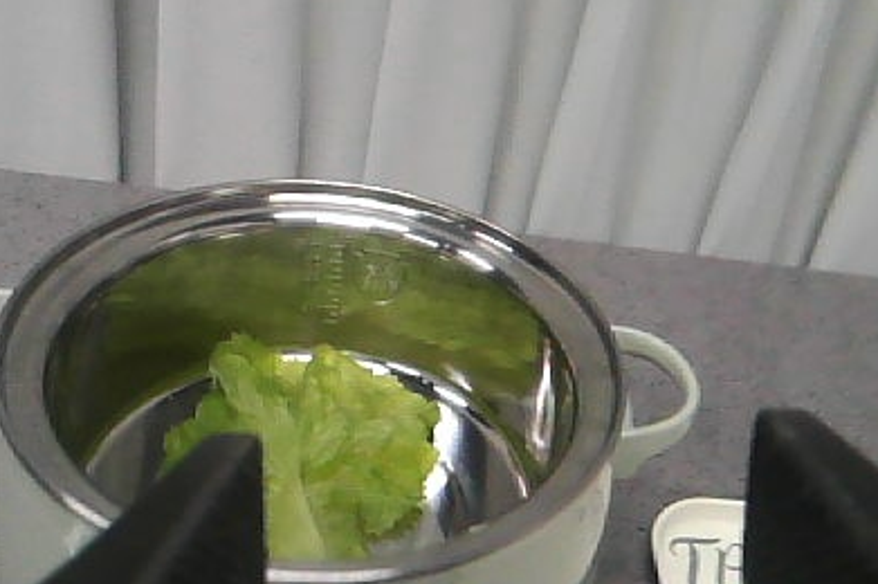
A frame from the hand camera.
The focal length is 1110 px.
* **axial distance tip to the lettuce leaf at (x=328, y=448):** 29.5 cm
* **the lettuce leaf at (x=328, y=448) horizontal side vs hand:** Left
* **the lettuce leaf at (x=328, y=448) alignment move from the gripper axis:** Left 6.5 cm / down 19.0 cm
